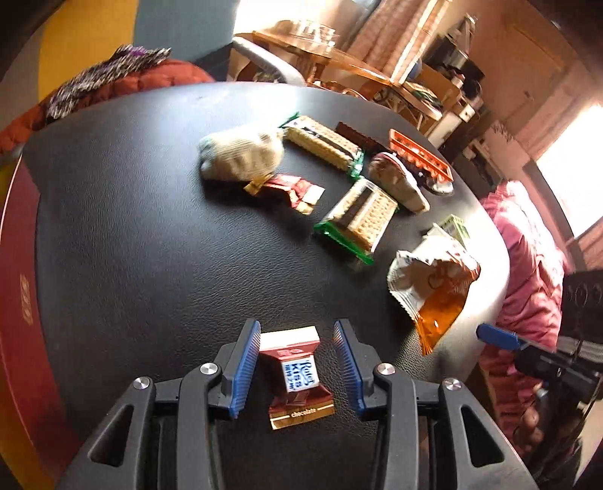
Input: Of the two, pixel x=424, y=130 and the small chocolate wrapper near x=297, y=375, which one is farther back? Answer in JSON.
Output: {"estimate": "pixel x=424, y=130"}
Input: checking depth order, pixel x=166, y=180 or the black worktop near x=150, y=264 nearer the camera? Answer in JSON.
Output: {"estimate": "black worktop near x=150, y=264"}
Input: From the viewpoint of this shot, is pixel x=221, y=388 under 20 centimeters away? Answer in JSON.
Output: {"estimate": true}
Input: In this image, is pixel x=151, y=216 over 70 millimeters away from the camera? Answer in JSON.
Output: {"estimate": true}
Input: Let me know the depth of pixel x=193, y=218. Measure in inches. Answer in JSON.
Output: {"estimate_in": 6.4}
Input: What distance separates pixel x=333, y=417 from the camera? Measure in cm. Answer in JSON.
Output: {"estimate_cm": 12.8}
